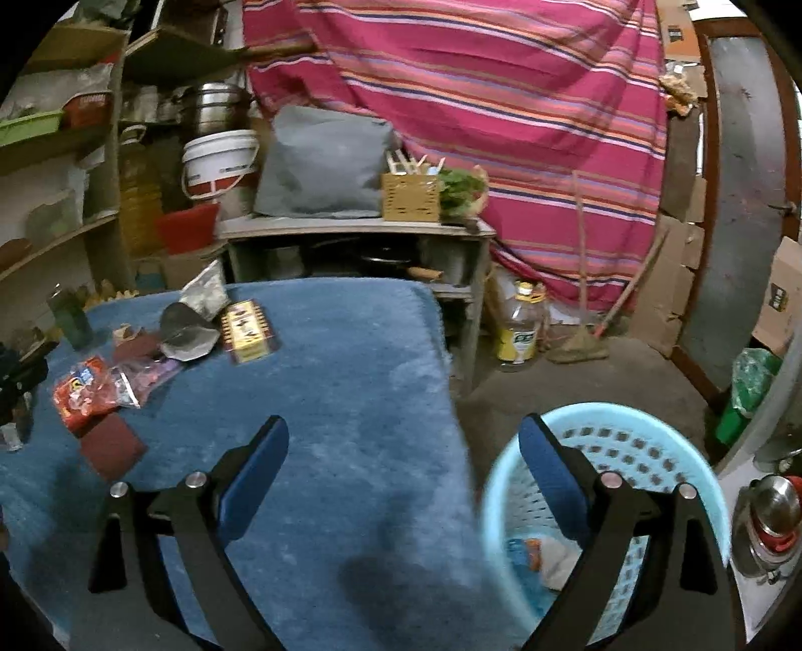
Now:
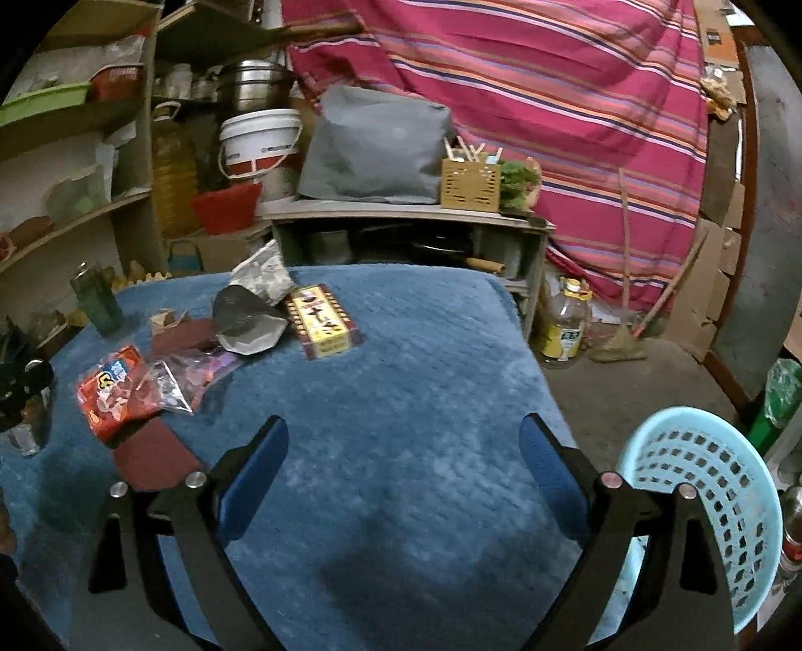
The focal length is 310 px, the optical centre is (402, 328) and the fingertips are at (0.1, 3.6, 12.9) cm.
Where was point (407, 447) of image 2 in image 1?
[293, 435]
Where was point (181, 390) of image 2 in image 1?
[132, 390]
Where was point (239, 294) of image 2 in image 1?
[179, 310]
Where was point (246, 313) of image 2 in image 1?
[182, 326]
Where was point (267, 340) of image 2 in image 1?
[203, 348]
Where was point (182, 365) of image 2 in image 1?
[135, 371]
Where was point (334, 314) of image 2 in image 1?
[257, 324]
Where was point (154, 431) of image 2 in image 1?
[112, 424]
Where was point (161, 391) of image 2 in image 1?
[118, 391]
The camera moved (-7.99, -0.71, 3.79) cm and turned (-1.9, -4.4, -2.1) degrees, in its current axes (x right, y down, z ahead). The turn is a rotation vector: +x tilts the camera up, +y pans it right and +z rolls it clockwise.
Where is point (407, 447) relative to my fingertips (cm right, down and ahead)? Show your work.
In image 1: (293, 435)
Lens distortion: too large to triangulate
Depth ~ 20.7 cm
Right of the camera ~ 0.4 cm
Down from the camera ~ 8.4 cm
From the fingertips = (right, down, depth) - fingertips = (0.4, 8.4, 20.7) - (0.1, 3.6, 12.9) = (0.3, 4.8, 7.8) cm
Between the fingers? no
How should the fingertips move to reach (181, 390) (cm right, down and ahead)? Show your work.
In image 1: (132, 390)
Lens distortion: too large to triangulate
Depth ~ 22.0 cm
Right of the camera ~ -19.6 cm
Down from the camera ~ 5.5 cm
From the fingertips = (right, down, depth) - fingertips = (-19.6, 5.5, 22.0) - (0.1, 3.6, 12.9) = (-19.7, 1.9, 9.1) cm
Between the fingers? no
